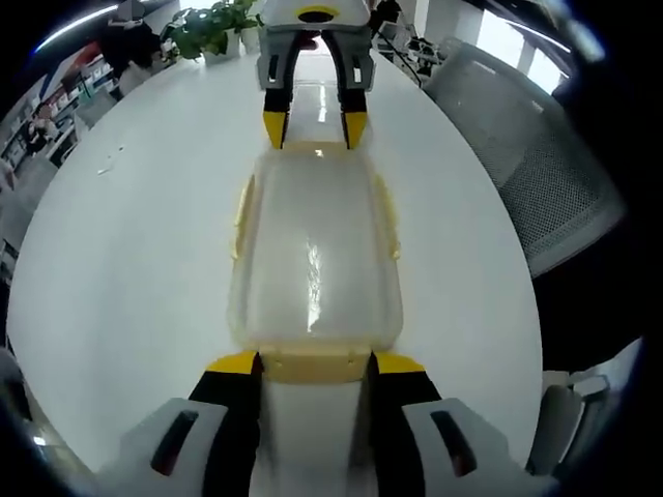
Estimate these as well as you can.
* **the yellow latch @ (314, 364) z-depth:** 0.109 m
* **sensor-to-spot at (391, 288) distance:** 0.139 m
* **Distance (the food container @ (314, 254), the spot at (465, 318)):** 0.122 m
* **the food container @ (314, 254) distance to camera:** 0.143 m
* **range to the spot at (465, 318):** 0.133 m
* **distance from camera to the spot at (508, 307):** 0.135 m
